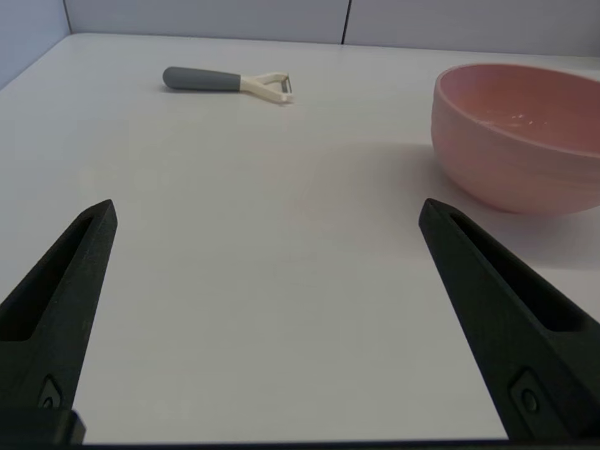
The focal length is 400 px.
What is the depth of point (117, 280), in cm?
24.8
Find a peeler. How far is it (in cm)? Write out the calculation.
Pixel: (185, 79)
Edges: (164, 81), (291, 88)
Apparent size = √((291 - 164)² + (88 - 81)²) = 127 px
Actual size ≈ 14.4 cm
Depth = focal length · actual size / apparent size = 400 · 14.4 / 127 = 45.4 cm
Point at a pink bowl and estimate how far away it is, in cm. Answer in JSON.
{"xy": [535, 125], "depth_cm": 33.7}
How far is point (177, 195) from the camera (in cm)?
31.1
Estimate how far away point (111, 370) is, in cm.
20.4
